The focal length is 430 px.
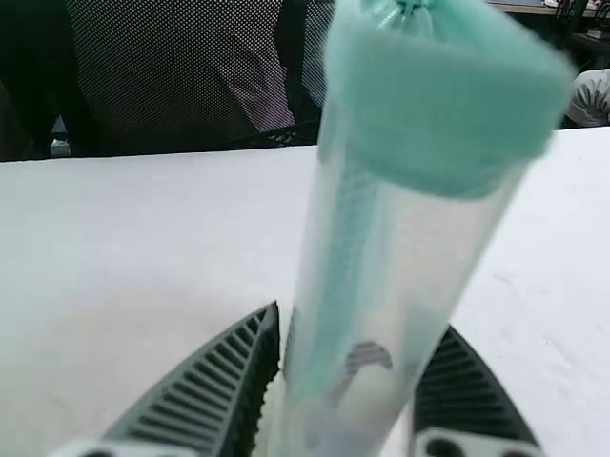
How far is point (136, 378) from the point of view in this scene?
0.225 m

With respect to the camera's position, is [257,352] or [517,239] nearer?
[257,352]

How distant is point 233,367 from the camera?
0.322ft

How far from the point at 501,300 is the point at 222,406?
0.863 ft

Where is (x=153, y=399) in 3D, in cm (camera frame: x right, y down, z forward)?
(-3.0, 3.3, 8.7)

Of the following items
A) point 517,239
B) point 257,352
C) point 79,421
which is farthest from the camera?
point 517,239

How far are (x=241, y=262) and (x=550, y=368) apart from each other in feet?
0.671

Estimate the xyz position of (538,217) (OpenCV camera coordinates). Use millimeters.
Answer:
(204, -15, 377)

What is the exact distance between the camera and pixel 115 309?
26.1 centimetres

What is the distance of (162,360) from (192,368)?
0.152 metres

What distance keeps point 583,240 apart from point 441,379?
0.326 metres

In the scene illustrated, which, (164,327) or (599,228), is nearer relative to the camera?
(164,327)

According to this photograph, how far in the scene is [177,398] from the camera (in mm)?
88

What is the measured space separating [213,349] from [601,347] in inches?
10.77

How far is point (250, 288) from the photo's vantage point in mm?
279

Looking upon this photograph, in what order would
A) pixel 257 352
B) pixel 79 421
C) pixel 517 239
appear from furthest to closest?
pixel 517 239, pixel 79 421, pixel 257 352

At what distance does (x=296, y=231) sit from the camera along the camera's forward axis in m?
0.324

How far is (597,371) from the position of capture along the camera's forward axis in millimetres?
259

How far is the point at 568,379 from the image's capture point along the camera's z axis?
0.254 metres

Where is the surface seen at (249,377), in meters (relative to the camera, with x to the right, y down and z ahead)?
(-0.013, 0.032, 0.098)

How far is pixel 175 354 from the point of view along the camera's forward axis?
0.777 feet

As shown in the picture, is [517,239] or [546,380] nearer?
[546,380]

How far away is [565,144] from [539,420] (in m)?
0.367
